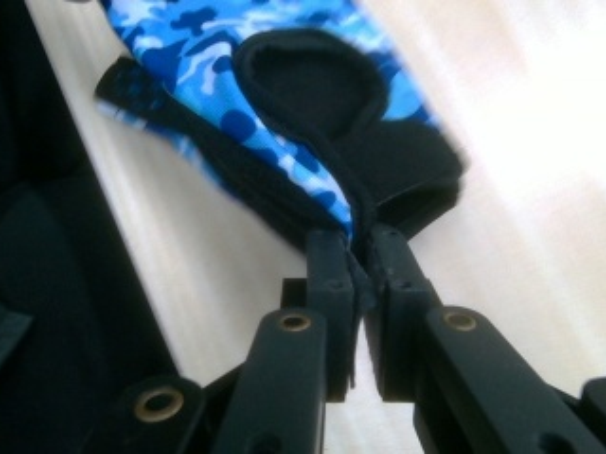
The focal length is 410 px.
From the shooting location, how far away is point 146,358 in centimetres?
22.5

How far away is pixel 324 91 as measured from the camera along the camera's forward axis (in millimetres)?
109

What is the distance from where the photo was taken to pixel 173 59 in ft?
0.354

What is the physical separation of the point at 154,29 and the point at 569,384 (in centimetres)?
18.6

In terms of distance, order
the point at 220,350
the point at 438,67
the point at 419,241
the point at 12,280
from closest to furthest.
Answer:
the point at 220,350
the point at 419,241
the point at 438,67
the point at 12,280

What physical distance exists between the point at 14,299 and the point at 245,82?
18.0cm

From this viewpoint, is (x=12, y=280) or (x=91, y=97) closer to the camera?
(x=91, y=97)

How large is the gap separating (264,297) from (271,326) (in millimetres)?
71

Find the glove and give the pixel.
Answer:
[290, 104]

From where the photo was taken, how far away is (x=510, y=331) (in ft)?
0.503

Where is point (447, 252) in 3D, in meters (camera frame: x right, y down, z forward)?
(0.055, 0.010, 0.156)

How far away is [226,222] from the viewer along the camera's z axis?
141mm

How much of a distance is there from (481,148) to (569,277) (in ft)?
0.208

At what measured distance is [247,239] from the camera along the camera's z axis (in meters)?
0.141

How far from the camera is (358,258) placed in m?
0.094

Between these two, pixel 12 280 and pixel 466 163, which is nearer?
pixel 466 163

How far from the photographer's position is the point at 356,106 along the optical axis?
113 millimetres

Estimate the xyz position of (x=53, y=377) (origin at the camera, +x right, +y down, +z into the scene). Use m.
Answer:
(-0.119, 0.072, 0.198)
